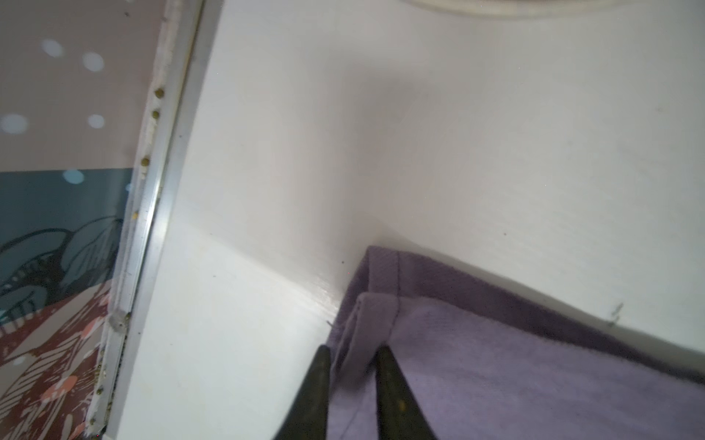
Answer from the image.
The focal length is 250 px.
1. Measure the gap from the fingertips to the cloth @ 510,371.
The cloth @ 510,371 is 6.2 centimeters away.
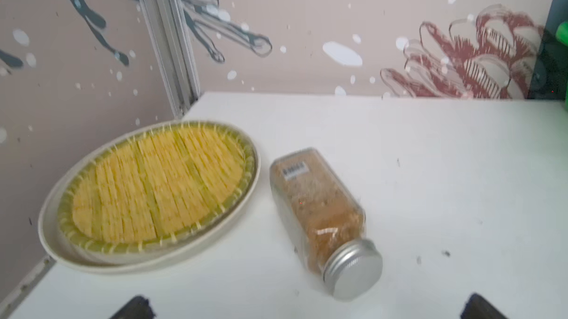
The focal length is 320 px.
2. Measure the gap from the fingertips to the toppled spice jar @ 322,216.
The toppled spice jar @ 322,216 is 13.3 centimeters away.
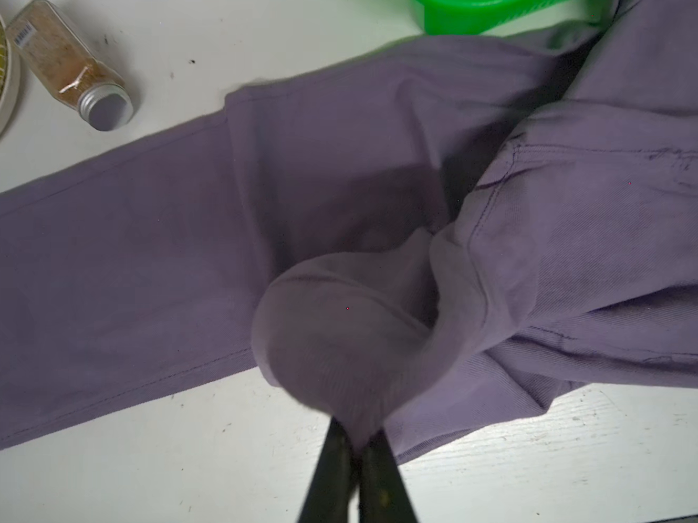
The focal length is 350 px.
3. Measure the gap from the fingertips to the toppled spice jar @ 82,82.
The toppled spice jar @ 82,82 is 36.1 centimeters away.
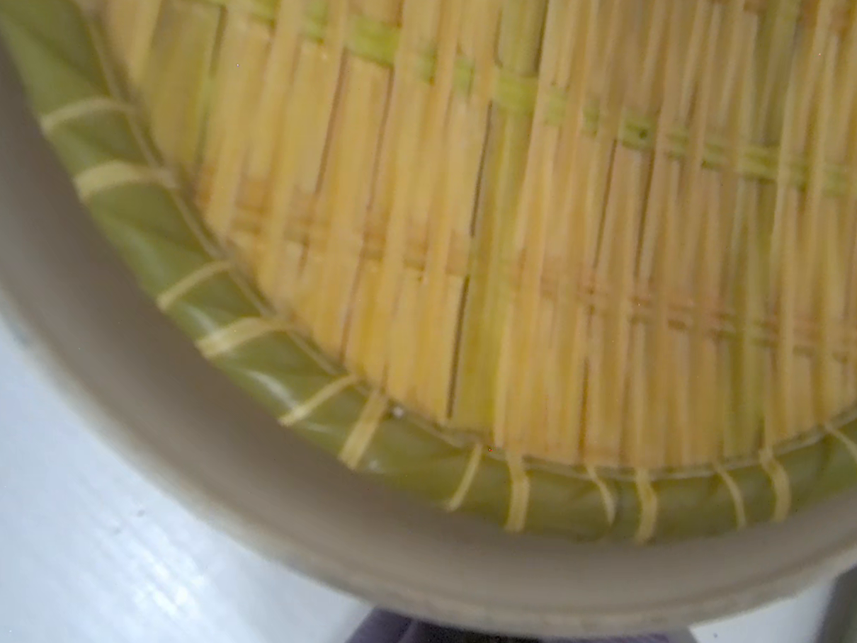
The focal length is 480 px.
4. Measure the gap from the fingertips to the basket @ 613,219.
The basket @ 613,219 is 7.4 centimeters away.
